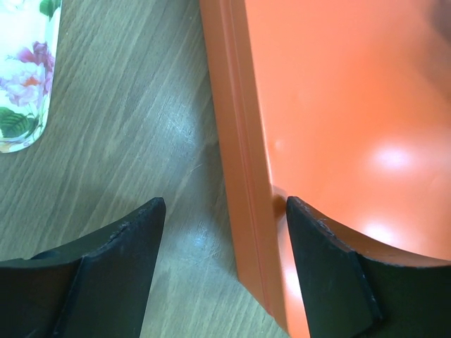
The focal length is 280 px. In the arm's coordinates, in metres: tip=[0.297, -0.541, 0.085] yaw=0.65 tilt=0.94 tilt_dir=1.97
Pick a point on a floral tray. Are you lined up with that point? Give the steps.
Floral tray: pixel (29, 41)
Going straight down, the gripper lands at: (196, 192)
Error right in the picture ≈ -0.109 m
Error up in the picture ≈ 0.099 m
Picture right, in the arm's axes = (cos(yaw), sin(yaw)) = (cos(0.65), sin(0.65)) = (0.796, 0.605)
Picture up, in the arm's axes = (-sin(yaw), cos(yaw)) = (-0.605, 0.796)
Move = error right × picture right + error up × picture up = -0.109 × (0.796, 0.605) + 0.099 × (-0.605, 0.796) = (-0.147, 0.013) m
Target = tip + move = (0.297, -0.541) + (-0.147, 0.013) = (0.150, -0.528) m
Length of the move = √((-0.147)² + 0.013²) = 0.148 m
Lined up (within 0.02 m)? 0.148 ≥ 0.02, so no
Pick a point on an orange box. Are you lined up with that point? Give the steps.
Orange box: pixel (331, 88)
Going straight down, the gripper lands at: (196, 192)
Error right in the picture ≈ 0.066 m
Error up in the picture ≈ 0.065 m
Picture right, in the arm's axes = (cos(yaw), sin(yaw)) = (cos(0.65), sin(0.65)) = (0.796, 0.605)
Picture up, in the arm's axes = (-sin(yaw), cos(yaw)) = (-0.605, 0.796)
Move = error right × picture right + error up × picture up = 0.066 × (0.796, 0.605) + 0.065 × (-0.605, 0.796) = (0.013, 0.092) m
Target = tip + move = (0.297, -0.541) + (0.013, 0.092) = (0.310, -0.449) m
Length of the move = √(0.013² + 0.092²) = 0.093 m
Lined up (within 0.02 m)? 0.093 ≥ 0.02, so no
